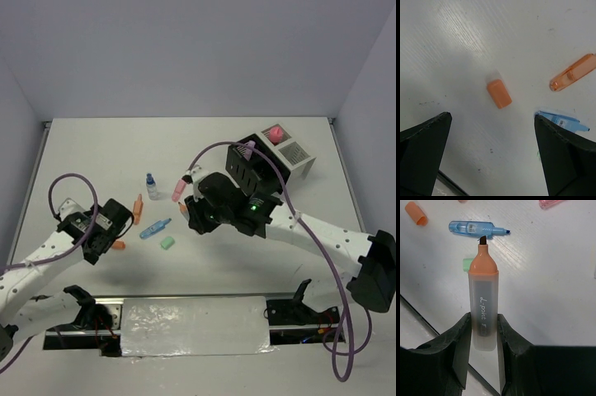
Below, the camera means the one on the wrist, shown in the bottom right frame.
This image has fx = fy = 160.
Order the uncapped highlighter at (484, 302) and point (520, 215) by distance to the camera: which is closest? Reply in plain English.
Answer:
I'd say the uncapped highlighter at (484, 302).
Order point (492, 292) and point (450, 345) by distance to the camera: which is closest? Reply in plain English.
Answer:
I'd say point (450, 345).
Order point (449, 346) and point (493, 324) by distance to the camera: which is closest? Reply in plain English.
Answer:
I'd say point (449, 346).
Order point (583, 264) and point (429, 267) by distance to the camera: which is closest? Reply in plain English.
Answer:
I'd say point (583, 264).
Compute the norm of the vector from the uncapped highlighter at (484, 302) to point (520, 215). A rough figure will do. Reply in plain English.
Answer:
218 mm or so.
